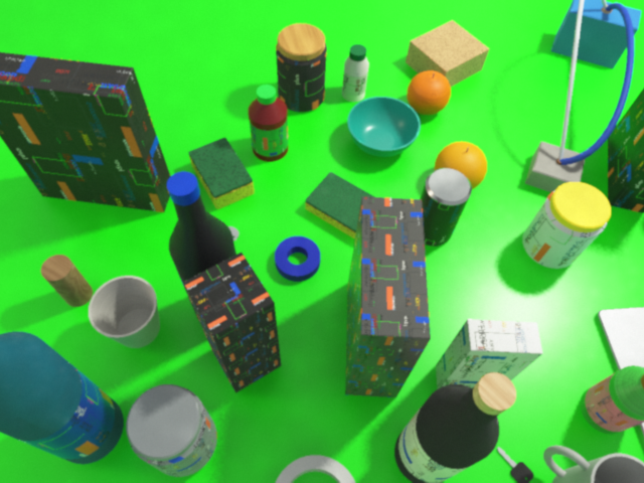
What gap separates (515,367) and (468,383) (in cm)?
8.2

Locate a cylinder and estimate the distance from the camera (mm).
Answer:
[66, 280], 714 mm

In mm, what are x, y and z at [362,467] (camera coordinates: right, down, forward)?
(52, 287, 678)

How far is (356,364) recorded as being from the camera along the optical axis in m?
0.612

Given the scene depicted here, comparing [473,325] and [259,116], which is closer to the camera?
[473,325]

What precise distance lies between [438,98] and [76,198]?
63.9cm

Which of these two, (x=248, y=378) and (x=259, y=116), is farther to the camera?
(x=259, y=116)

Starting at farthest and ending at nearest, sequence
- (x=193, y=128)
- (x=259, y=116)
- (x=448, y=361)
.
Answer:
(x=193, y=128)
(x=259, y=116)
(x=448, y=361)

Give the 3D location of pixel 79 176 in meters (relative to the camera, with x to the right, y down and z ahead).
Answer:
(-0.372, -0.100, 0.809)

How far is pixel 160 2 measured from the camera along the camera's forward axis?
3.754 feet

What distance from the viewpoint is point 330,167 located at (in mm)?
925

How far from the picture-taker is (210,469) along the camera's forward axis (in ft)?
2.199

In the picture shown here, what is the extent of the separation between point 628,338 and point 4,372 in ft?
2.549

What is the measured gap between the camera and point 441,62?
3.260 feet

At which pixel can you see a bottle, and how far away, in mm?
(355, 73), 950 mm

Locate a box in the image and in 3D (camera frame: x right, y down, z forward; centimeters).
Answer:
[386, 297], at (6.7, 5.8, 55.3)

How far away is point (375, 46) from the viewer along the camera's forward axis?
1090mm

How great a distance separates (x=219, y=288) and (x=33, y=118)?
0.378m

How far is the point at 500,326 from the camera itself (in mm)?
602

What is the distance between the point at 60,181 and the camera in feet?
2.717
